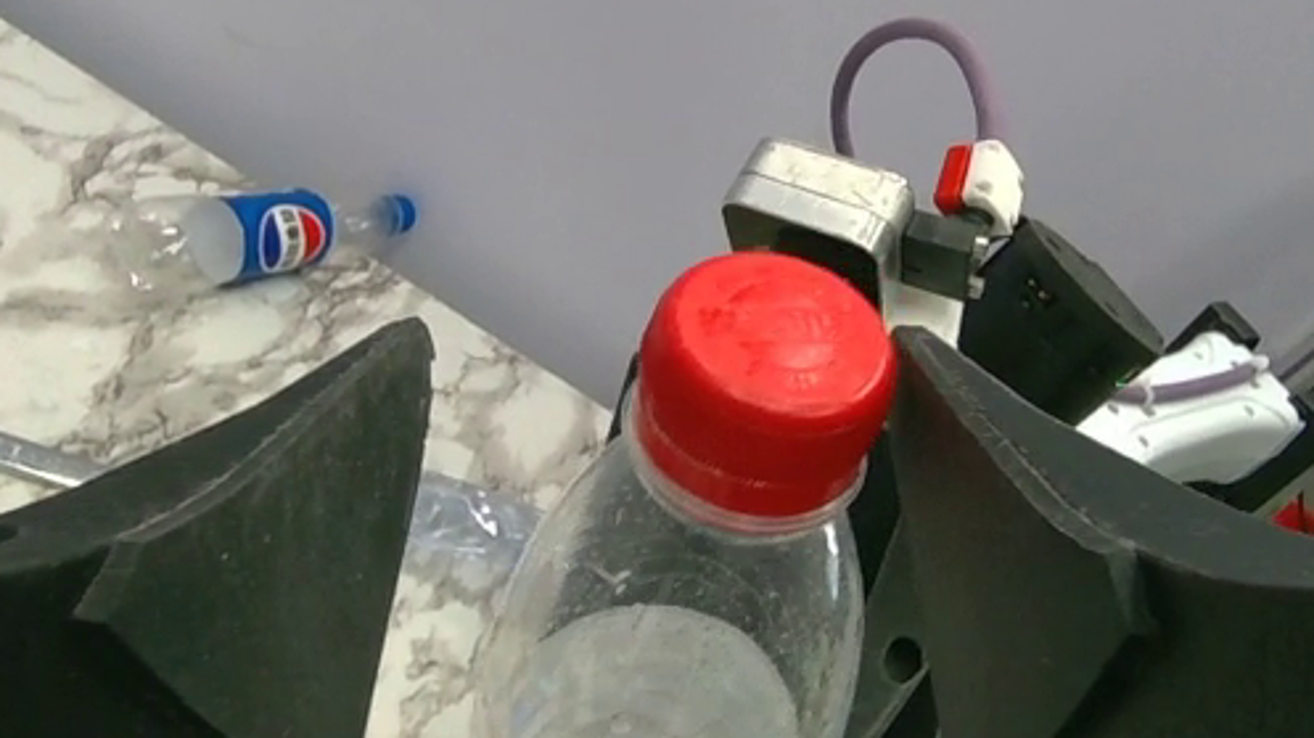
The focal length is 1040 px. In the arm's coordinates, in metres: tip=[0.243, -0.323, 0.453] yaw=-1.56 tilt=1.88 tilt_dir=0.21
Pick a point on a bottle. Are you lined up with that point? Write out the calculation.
Bottle: at (670, 659)
Going straight down, the gripper lands at: (657, 347)
Gap right in the image ≈ 0.018 m
Gap up in the image ≈ -0.029 m
Image right, in the arm's axes = (cos(yaw), sin(yaw)) = (cos(-1.56), sin(-1.56)) = (0.011, -1.000)
Image up, in the arm's axes = (-sin(yaw), cos(yaw)) = (1.000, 0.011)
Move = gap right × image right + gap up × image up = 0.018 × (0.011, -1.000) + (-0.029) × (1.000, 0.011) = (-0.029, -0.018) m
New position = tip + move = (0.243, -0.323) + (-0.029, -0.018) = (0.214, -0.341) m
Length of the move = √((-0.029)² + (-0.018)²) = 0.034 m
Lined up (within 0.02 m)? 0.034 ≥ 0.02, so no
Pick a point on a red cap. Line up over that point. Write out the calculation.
Red cap: at (768, 361)
Going straight down, the gripper lands at: (657, 347)
Gap right in the image ≈ 0.005 m
Gap up in the image ≈ -0.020 m
Image right, in the arm's axes = (cos(yaw), sin(yaw)) = (cos(-1.56), sin(-1.56)) = (0.011, -1.000)
Image up, in the arm's axes = (-sin(yaw), cos(yaw)) = (1.000, 0.011)
Move = gap right × image right + gap up × image up = 0.005 × (0.011, -1.000) + (-0.020) × (1.000, 0.011) = (-0.020, -0.005) m
New position = tip + move = (0.243, -0.323) + (-0.020, -0.005) = (0.223, -0.328) m
Length of the move = √((-0.020)² + (-0.005)²) = 0.021 m
Lined up already (within 0.02 m)? 0.021 ≥ 0.02, so no
